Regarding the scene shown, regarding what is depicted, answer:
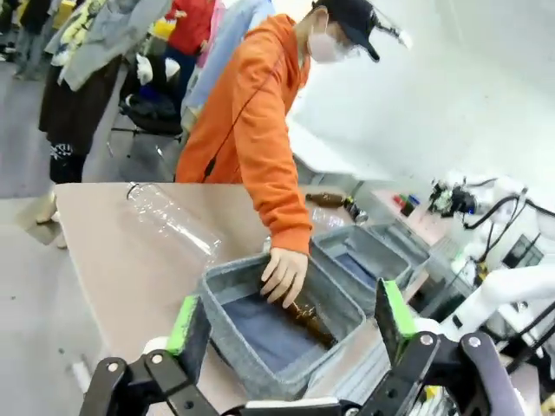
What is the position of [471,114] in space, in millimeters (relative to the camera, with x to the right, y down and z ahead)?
(1932, -977, 2624)

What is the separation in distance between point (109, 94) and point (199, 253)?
94.2 cm

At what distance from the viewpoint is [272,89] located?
27.00 inches

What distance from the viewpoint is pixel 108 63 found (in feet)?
3.307

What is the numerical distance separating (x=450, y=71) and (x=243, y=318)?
327.2cm

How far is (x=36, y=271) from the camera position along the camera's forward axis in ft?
3.736

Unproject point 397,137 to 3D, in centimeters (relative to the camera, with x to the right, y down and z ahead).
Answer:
(132.7, -83.4, 324.8)

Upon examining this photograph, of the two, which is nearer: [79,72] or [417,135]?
[79,72]

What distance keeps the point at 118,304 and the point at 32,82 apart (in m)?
3.458

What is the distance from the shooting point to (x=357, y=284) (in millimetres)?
659

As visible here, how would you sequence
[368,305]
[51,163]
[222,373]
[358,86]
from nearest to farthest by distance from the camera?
1. [222,373]
2. [368,305]
3. [51,163]
4. [358,86]

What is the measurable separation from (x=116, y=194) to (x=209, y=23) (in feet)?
7.613

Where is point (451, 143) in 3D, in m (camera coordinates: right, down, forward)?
(1.771, -0.707, 2.825)

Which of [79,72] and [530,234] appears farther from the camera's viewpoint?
[530,234]

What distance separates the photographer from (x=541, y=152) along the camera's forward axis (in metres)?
2.133

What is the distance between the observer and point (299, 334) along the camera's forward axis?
0.575m

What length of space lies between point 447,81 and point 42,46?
13.854 feet

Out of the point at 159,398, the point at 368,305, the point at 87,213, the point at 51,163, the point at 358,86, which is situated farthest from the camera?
the point at 358,86

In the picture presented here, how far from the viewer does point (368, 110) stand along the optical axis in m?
3.222

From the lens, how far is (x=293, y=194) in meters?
0.609

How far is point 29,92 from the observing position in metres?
2.241

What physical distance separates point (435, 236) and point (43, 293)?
8.172ft
